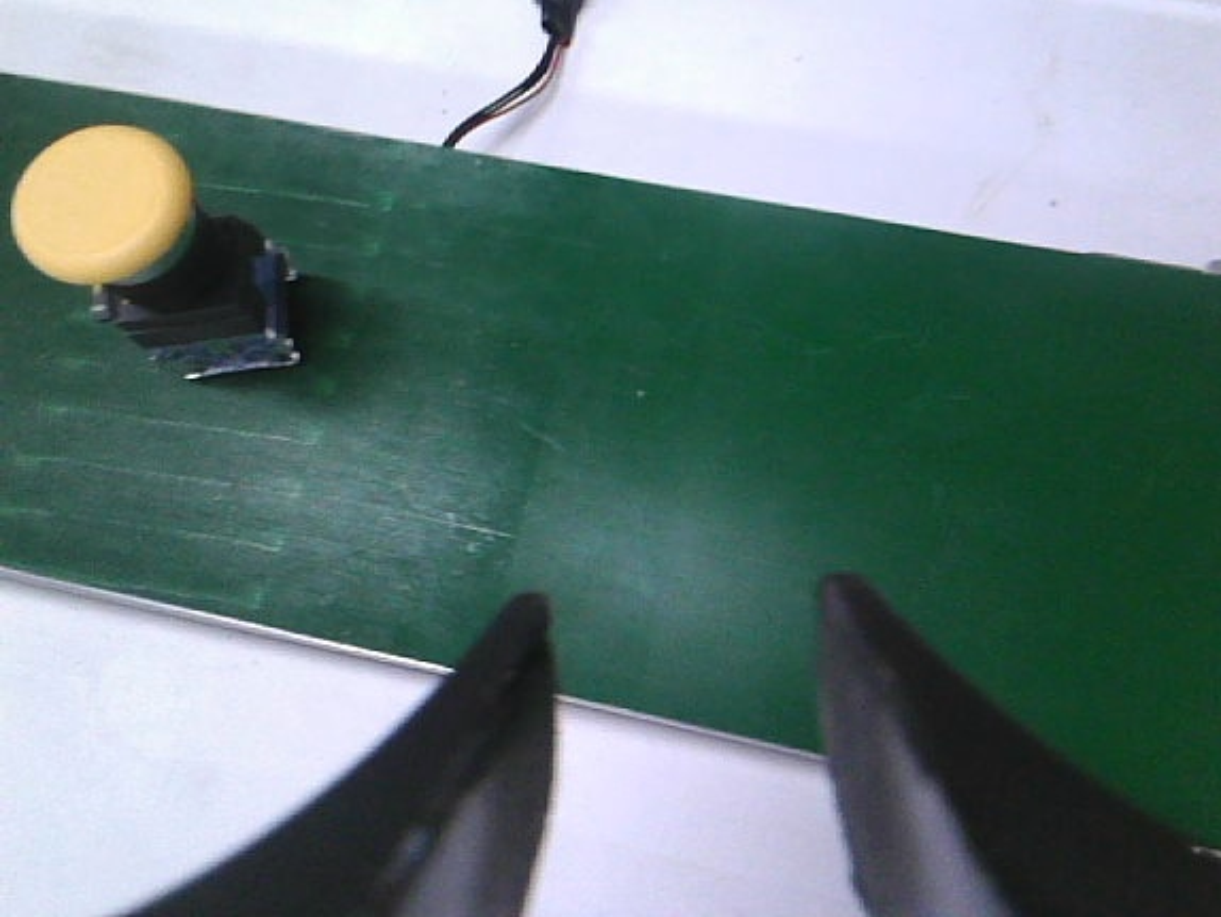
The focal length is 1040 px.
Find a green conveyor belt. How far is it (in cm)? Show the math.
Position in the image: (649, 405)
Opposite edges: (641, 709), (727, 201)
Apparent size = sqrt((727 - 641)**2 + (709 - 201)**2) = 515 px
True size ~ 14.2 cm
Distance = focal length * true size / apparent size = 1040 * 14.2 / 515 = 28.7 cm
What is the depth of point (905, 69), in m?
0.399
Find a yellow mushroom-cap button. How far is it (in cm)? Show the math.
Position in the image: (101, 209)
Opposite edges: (102, 126), (102, 281)
Apparent size = 281 - 126 = 155 px
True size ~ 3.4 cm
Distance = focal length * true size / apparent size = 1040 * 3.4 / 155 = 22.8 cm
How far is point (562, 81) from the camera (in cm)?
40.1
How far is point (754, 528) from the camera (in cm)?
27.4
